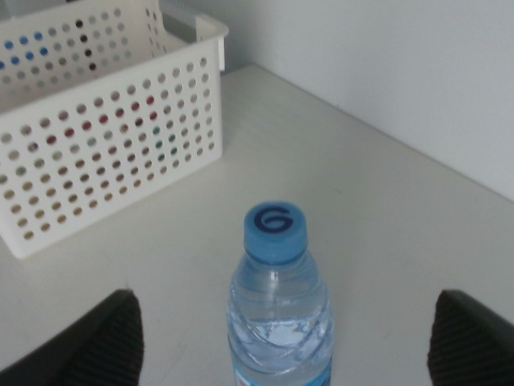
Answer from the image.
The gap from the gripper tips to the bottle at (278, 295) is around 119 millimetres.
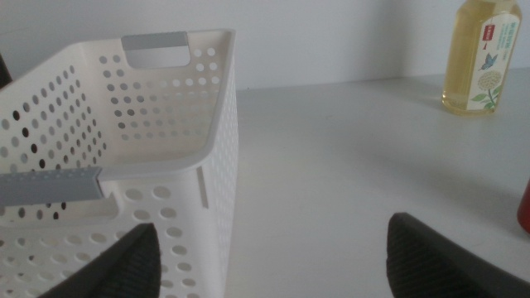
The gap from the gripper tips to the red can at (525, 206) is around 289 millimetres.
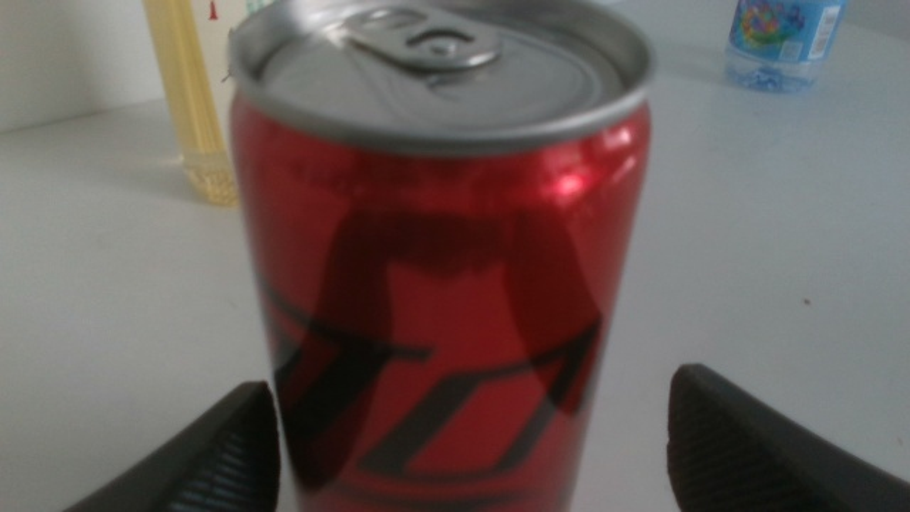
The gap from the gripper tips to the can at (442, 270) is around 81 millimetres.
